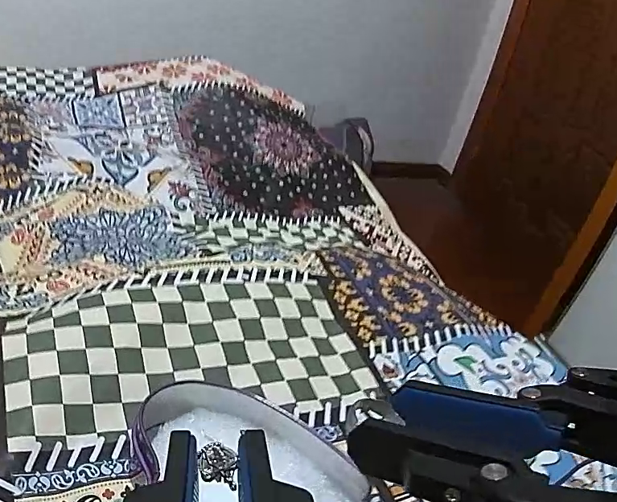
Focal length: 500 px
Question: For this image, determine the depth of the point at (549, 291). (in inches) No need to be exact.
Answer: ~48 in

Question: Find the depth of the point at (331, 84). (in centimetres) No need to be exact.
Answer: ~172 cm

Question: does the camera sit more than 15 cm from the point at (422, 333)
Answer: yes

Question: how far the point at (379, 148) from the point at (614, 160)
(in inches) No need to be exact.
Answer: ~38 in

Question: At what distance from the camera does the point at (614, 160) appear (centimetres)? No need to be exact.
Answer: ~152 cm

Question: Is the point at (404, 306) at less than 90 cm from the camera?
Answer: yes

